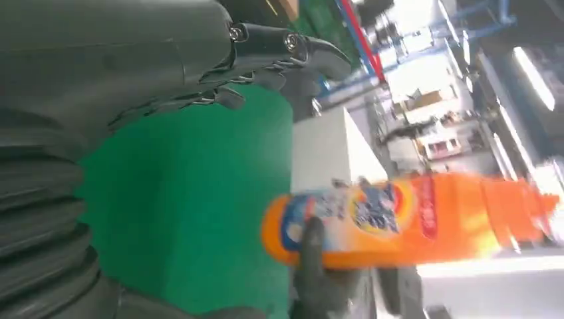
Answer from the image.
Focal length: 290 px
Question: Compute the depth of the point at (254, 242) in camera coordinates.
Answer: 64.4 centimeters.

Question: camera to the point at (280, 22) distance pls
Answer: 86.5 centimeters.

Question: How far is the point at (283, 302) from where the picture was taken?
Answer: 67.0 centimeters.

